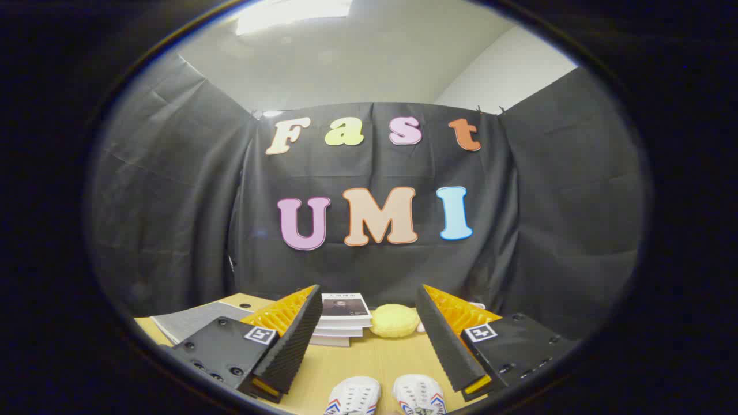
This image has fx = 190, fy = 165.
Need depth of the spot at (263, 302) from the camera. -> 65.3 cm
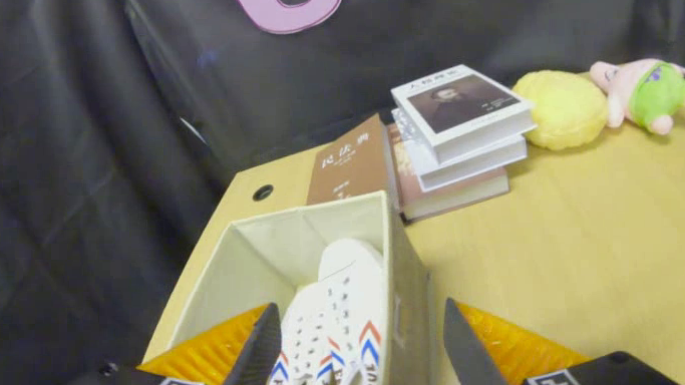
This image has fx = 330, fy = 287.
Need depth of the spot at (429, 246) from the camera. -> 42.6 cm
